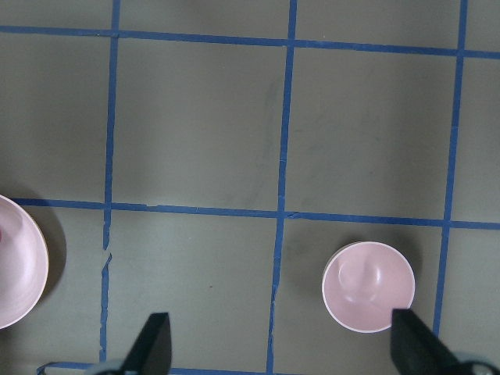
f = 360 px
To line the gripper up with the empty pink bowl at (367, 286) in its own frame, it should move 0.150m right and 0.118m down.
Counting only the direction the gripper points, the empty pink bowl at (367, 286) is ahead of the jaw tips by 0.348m.
